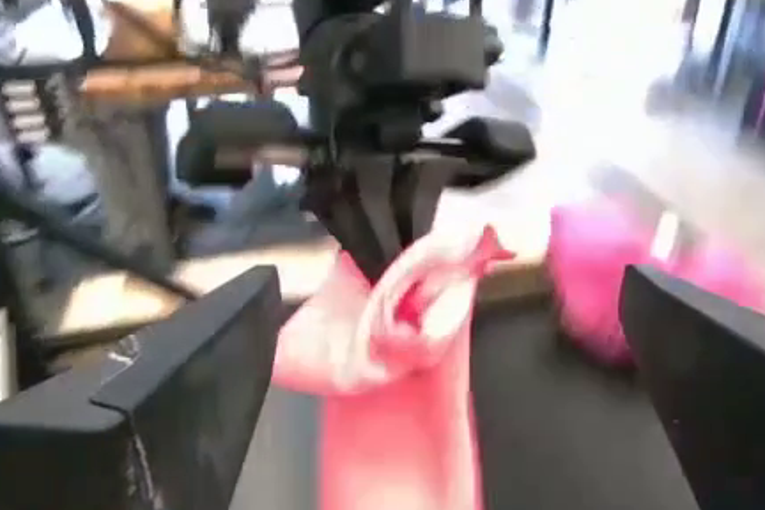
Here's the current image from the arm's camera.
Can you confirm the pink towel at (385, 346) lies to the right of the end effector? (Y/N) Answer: N.
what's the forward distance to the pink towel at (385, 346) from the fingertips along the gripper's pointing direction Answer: Roughly 123 millimetres.
